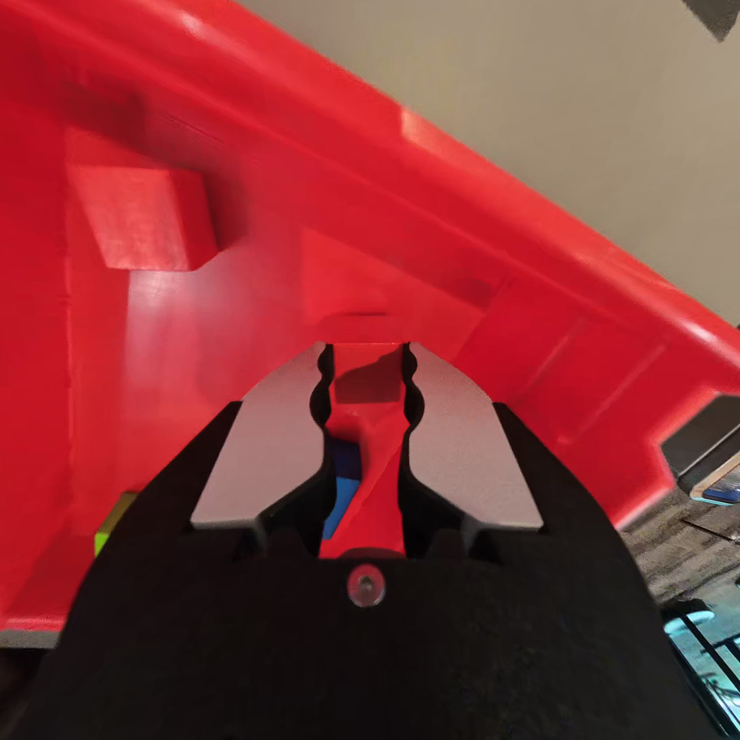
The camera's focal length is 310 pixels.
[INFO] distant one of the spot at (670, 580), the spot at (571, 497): The spot at (670, 580).
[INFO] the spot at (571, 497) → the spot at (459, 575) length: 0.034 m.
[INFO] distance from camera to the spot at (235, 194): 0.124 m.
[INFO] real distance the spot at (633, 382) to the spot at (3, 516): 0.265 m.
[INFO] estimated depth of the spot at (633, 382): 0.095 m.
